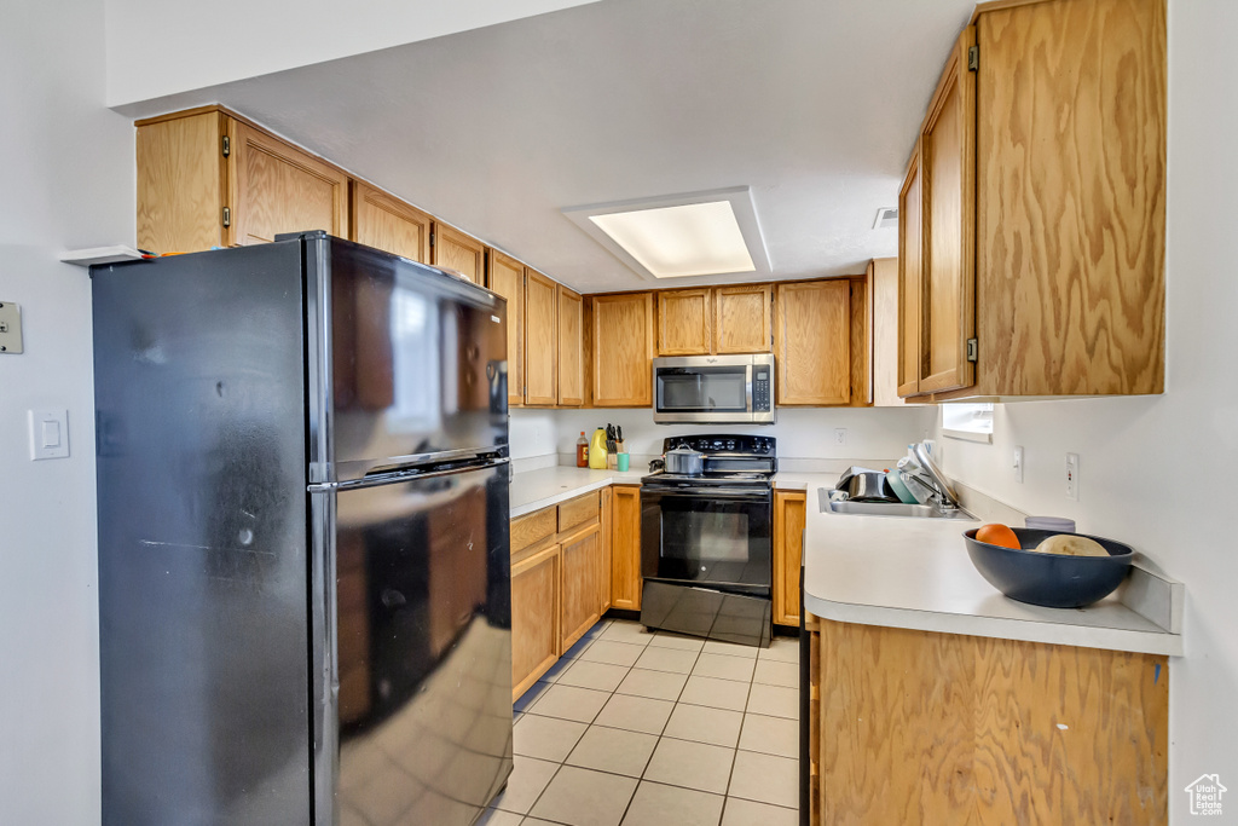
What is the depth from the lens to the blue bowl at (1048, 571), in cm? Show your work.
Edge pixels: (965, 543), (1131, 568)
Physical size across the line of sight: about 32.2 cm
Size in pixels = sqrt((1131 - 965)^2 + (568 - 543)^2) = 168 px
Focal length: about 600 px
Distance = focal length * physical size / size in pixels = 600 * 32.2 / 168 = 115.0 cm
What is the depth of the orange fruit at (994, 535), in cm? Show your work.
Edge pixels: (975, 533), (1020, 544)
Physical size across the line of sight: about 9.9 cm
Size in pixels = sqrt((1020 - 975)^2 + (544 - 533)^2) = 46 px
Distance = focal length * physical size / size in pixels = 600 * 9.9 / 46 = 129.1 cm
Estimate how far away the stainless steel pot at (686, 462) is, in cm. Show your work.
Edge pixels: (664, 462), (703, 462)
Physical size across the line of sight: about 23.3 cm
Size in pixels = 703 - 664 = 39 px
Distance = focal length * physical size / size in pixels = 600 * 23.3 / 39 = 358.5 cm
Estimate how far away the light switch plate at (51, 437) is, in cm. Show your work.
Edge pixels: (48, 408), (48, 459)
Physical size across the line of sight: about 11.8 cm
Size in pixels = 459 - 408 = 51 px
Distance = focal length * physical size / size in pixels = 600 * 11.8 / 51 = 138.8 cm
